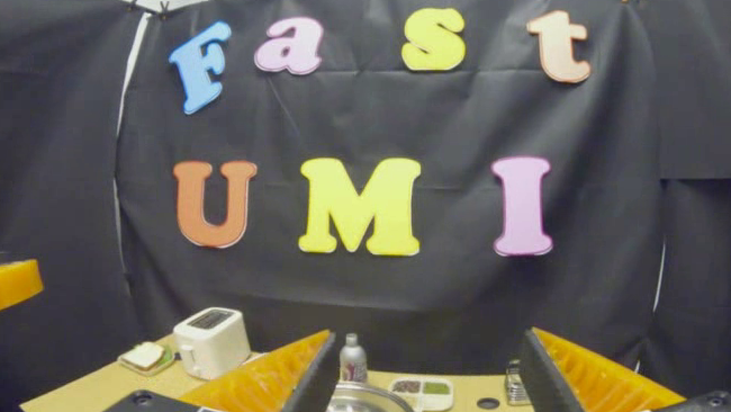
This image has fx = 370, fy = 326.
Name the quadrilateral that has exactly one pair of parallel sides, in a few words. A trapezoid (or trapezium)
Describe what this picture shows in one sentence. Two orange-and-black gripper fingers reach toward a table with kitchen items, in front of a black cloth bearing colorful letters that spell "Fast UMI".
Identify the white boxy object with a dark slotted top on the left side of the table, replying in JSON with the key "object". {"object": "toaster"}
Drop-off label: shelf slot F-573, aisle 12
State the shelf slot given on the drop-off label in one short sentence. The shelf slot is F-573.
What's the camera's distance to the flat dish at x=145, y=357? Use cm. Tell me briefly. Roughly 81.9 centimeters.
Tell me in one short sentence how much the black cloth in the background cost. The photo can't show what the cloth cost.
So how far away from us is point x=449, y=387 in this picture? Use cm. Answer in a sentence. Its depth is about 77.1 centimeters.
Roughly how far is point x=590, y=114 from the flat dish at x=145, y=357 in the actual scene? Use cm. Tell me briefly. ~151.3 centimeters
